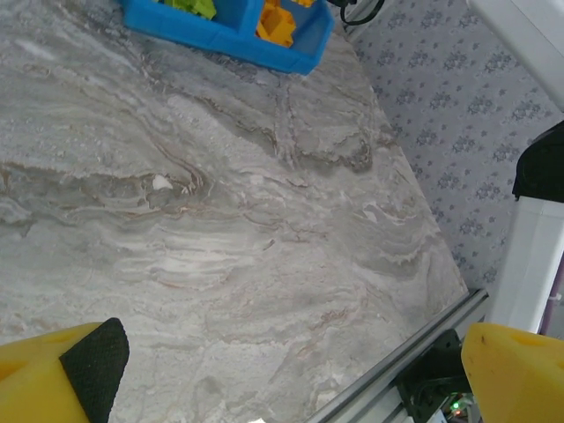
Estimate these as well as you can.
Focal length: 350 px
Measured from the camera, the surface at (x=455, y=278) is 702 millimetres away.
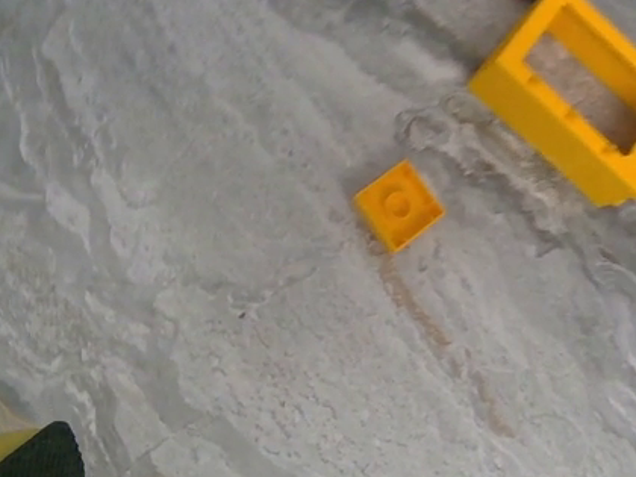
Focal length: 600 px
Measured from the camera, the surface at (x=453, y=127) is 296 millimetres away.
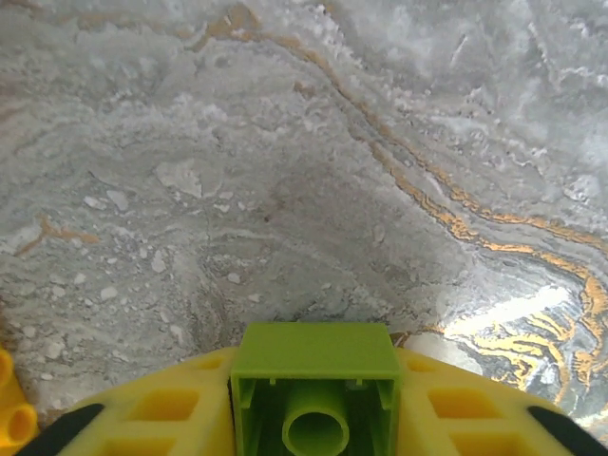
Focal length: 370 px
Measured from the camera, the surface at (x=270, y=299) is 90 millimetres away.
